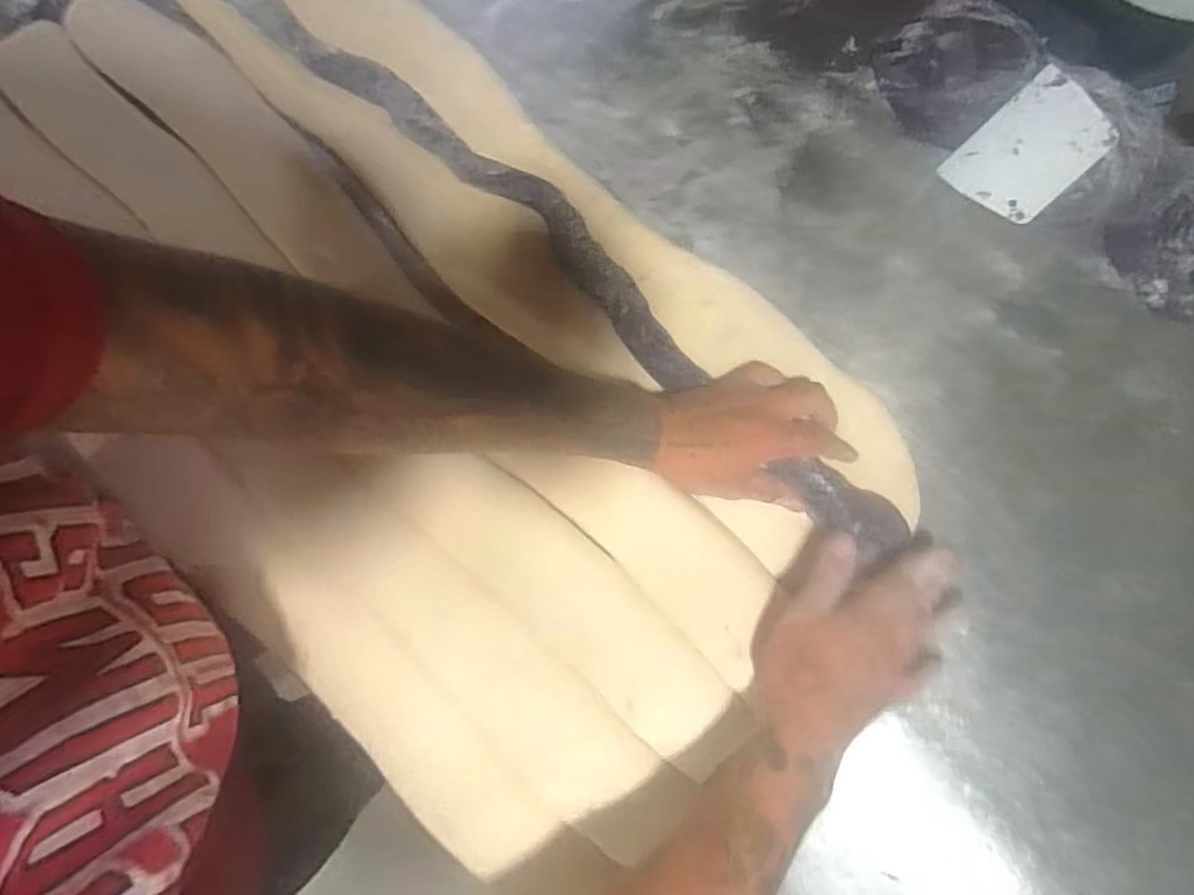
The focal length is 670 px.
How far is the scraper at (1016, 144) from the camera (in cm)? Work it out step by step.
Opposite edges: (975, 204), (1091, 96)
Real size ≈ 14.1 cm
Size in pixels = √((1091 − 975)² + (204 − 96)²) = 158 px
Depth = focal length × real size ÷ size in pixels = 670 × 14.1 ÷ 158 = 59.8 cm
